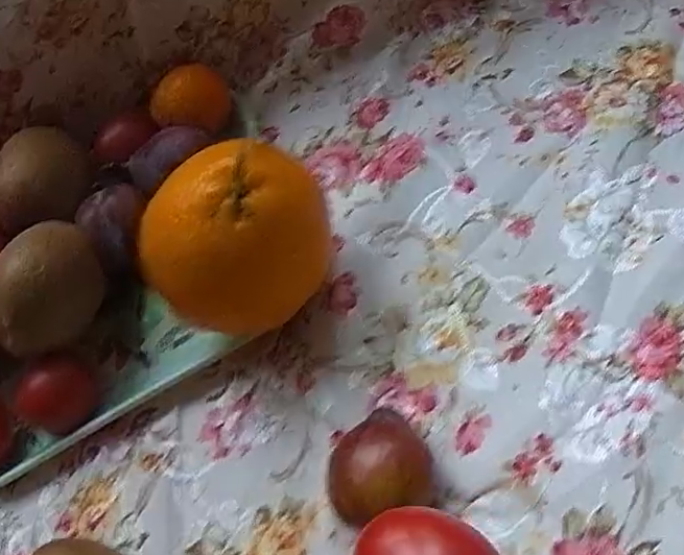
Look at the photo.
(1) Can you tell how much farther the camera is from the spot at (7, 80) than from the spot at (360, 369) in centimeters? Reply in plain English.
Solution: 5.5 cm more distance.
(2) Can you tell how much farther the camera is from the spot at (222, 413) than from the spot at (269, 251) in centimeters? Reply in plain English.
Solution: 4.2 cm more distance.
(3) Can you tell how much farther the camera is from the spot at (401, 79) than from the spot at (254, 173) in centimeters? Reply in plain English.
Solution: 10.0 cm more distance.
